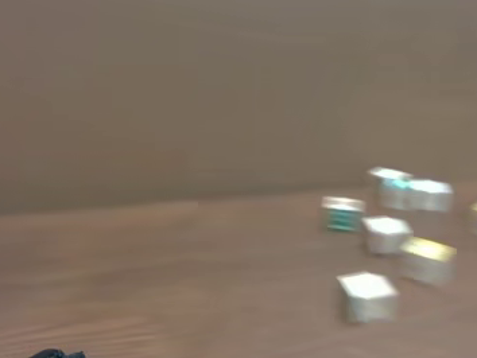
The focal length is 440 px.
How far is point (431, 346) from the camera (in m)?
0.349
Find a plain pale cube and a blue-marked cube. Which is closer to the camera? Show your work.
Plain pale cube: pixel (369, 290), depth ≈ 37.0 cm
Blue-marked cube: pixel (342, 207), depth ≈ 51.1 cm
Comparison: 37.0 < 51.1
Answer: plain pale cube
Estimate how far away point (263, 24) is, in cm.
54.1
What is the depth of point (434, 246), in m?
0.424
